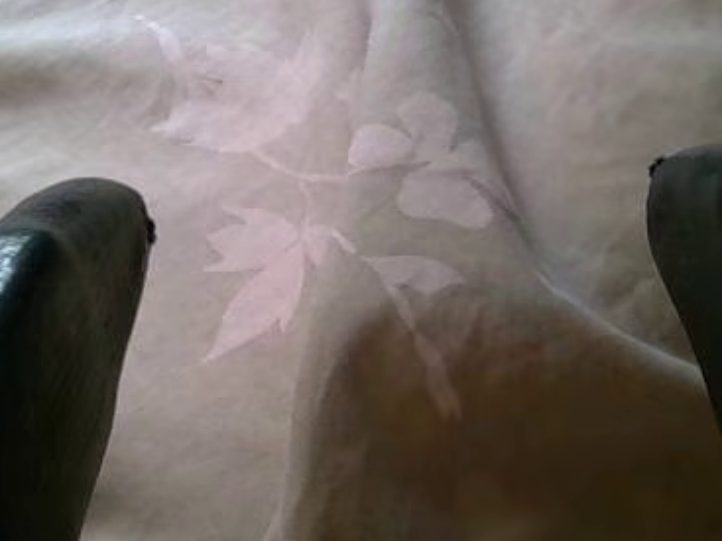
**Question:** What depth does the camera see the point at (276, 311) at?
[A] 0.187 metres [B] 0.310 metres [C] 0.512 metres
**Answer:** A

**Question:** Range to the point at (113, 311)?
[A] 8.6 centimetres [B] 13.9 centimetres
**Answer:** A

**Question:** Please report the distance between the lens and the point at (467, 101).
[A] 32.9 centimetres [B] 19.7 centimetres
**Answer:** B

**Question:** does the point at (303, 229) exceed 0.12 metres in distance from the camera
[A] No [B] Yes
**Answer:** B

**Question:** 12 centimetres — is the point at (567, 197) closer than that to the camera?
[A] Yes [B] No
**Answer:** B

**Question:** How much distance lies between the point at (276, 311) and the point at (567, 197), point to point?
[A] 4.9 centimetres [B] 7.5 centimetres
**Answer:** B

